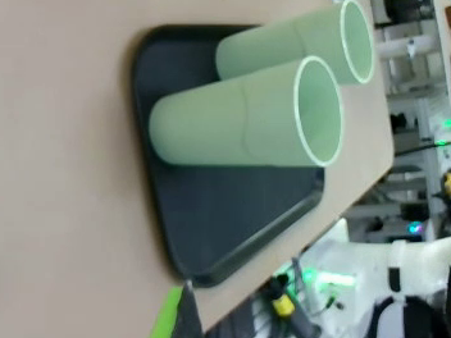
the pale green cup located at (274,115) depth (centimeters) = 33.3
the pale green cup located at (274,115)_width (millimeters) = 71
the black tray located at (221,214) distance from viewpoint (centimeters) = 49.1
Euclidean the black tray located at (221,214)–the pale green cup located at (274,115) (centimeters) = 20.0
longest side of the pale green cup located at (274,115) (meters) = 0.172
